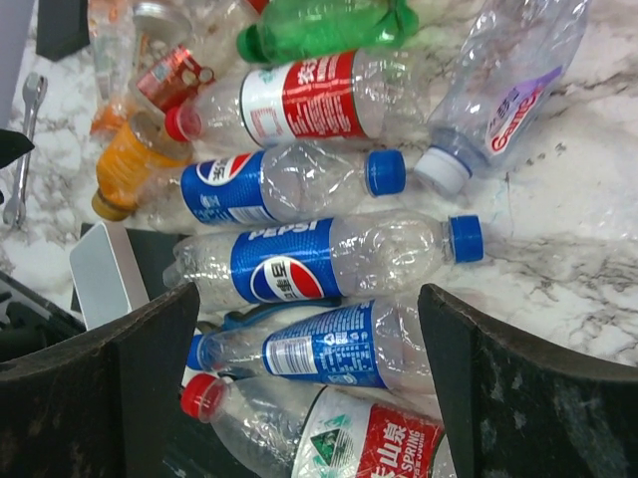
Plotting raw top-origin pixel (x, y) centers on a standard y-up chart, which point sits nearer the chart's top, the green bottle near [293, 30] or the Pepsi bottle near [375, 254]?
the Pepsi bottle
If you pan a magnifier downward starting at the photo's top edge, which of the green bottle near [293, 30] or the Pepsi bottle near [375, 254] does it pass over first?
the green bottle
